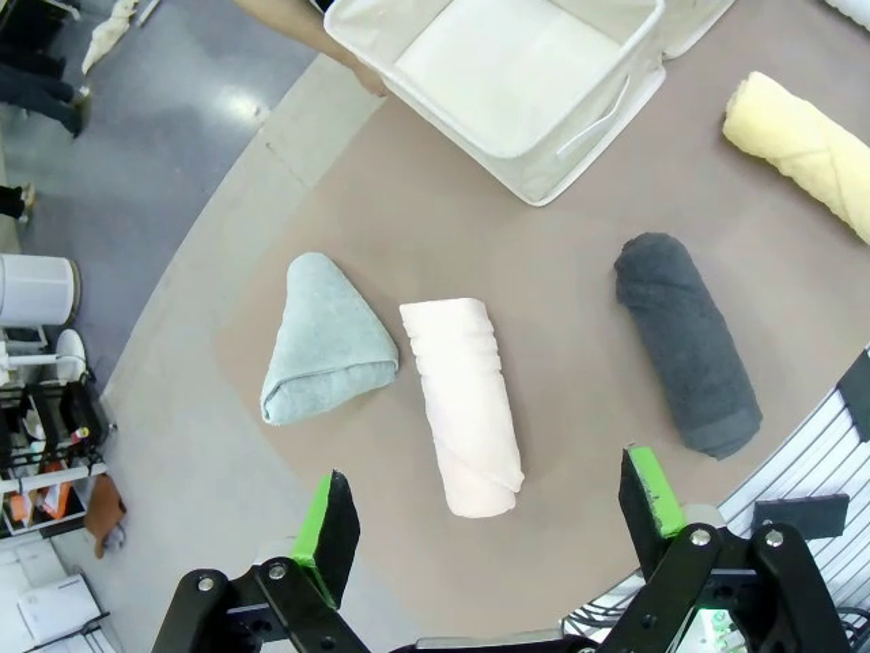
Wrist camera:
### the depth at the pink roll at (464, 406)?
45.9 centimeters

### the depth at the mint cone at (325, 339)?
46.1 centimeters

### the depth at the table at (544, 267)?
49.7 centimeters

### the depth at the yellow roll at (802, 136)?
32.5 centimeters

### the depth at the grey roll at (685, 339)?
38.3 centimeters

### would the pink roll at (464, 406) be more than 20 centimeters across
no

